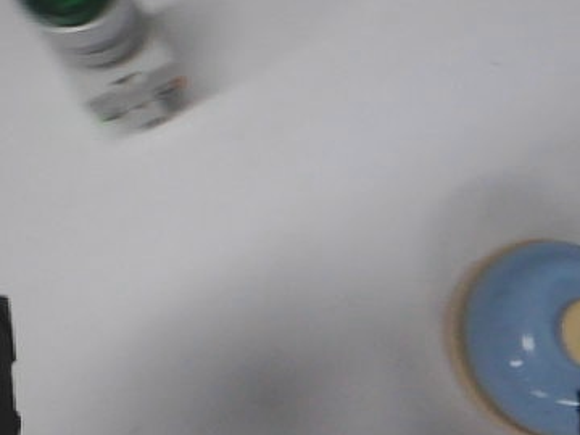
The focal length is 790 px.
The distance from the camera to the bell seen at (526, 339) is 232 mm.
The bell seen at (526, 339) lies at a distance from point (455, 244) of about 45 mm.
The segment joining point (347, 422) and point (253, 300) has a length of 49 mm.
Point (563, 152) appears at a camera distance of 274 mm.
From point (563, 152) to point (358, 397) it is 110 mm.
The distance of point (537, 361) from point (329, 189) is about 87 mm.
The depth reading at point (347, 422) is 256 mm.
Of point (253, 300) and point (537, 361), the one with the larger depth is point (253, 300).
